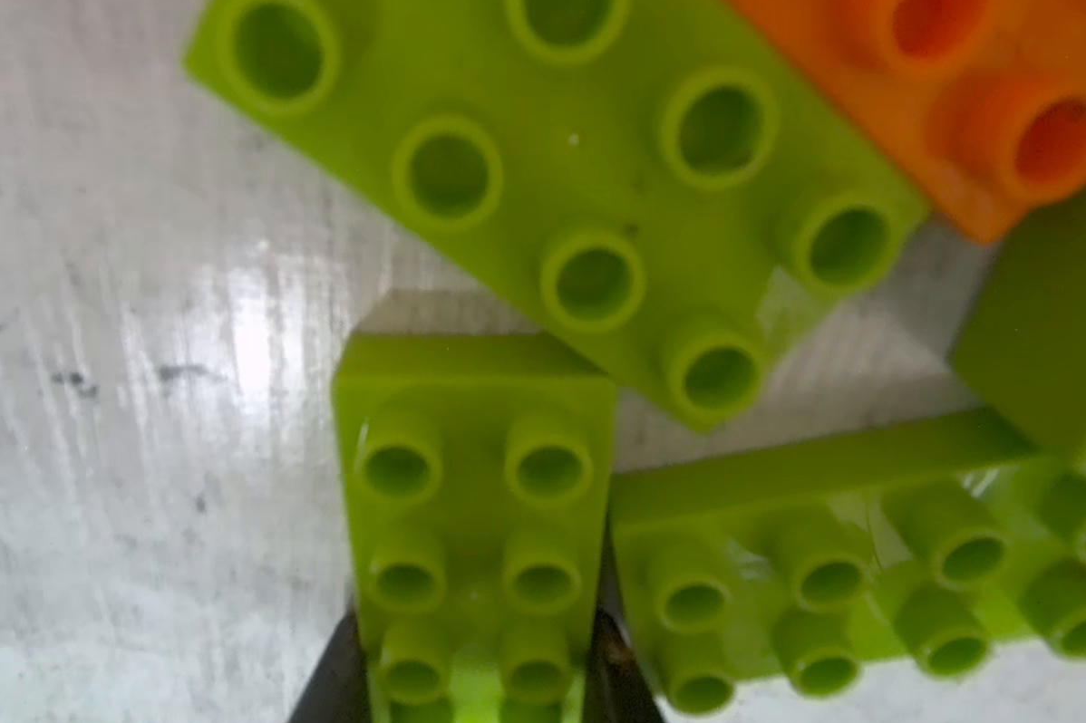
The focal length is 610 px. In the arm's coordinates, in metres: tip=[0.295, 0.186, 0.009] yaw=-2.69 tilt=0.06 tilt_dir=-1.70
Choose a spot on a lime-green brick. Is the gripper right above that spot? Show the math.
Lime-green brick: pixel (478, 513)
Where the gripper would land: (470, 662)
Error right in the image: about 0.001 m
Error up in the image: about 0.032 m
Image right, in the arm's axes = (cos(yaw), sin(yaw)) = (cos(-2.69), sin(-2.69)) = (-0.900, -0.436)
Image up, in the arm's axes = (-sin(yaw), cos(yaw)) = (0.436, -0.900)
Move = error right * image right + error up * image up = 0.001 * (-0.900, -0.436) + 0.032 * (0.436, -0.900) = (0.013, -0.029) m
Target = tip + move = (0.295, 0.186) + (0.013, -0.029) = (0.308, 0.157) m
Distance to move = sqrt(0.013^2 + (-0.029)^2) = 0.032 m
Lined up (within 0.02 m)? 0.032 >= 0.02, so no
